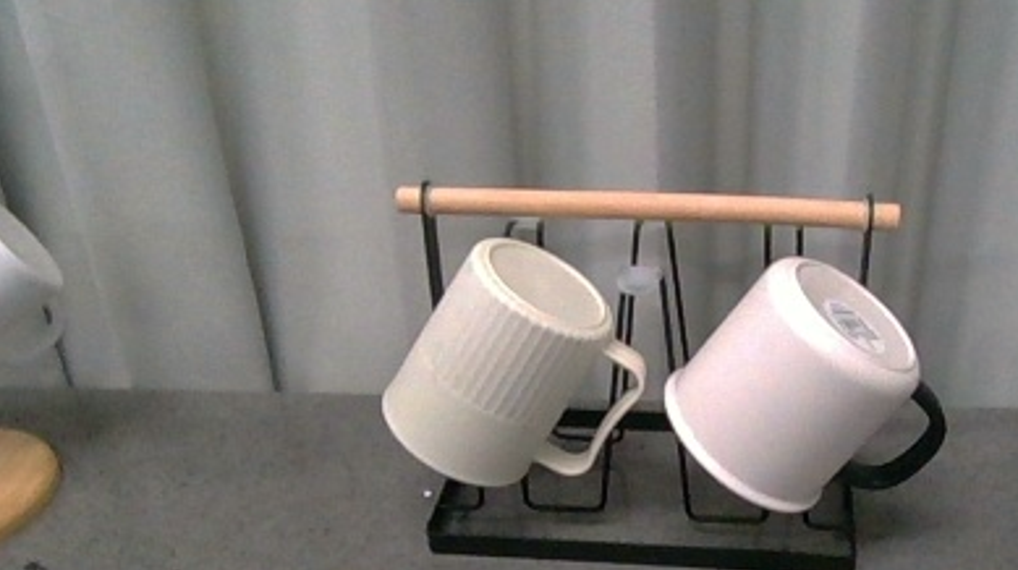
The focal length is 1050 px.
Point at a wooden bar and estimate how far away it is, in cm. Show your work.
Location: (446, 200)
Endpoints: (396, 198), (898, 215)
Span in pixels = sqrt((898 - 396)^2 + (215 - 198)^2) = 502 px
Actual span: about 24.6 cm
Distance from the camera = focal length * actual span / span in pixels = 1050 * 24.6 / 502 = 51.5 cm
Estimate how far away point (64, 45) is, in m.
0.567
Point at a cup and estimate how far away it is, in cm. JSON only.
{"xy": [802, 375], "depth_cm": 44.9}
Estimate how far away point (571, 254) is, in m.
0.561
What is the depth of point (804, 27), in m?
0.597
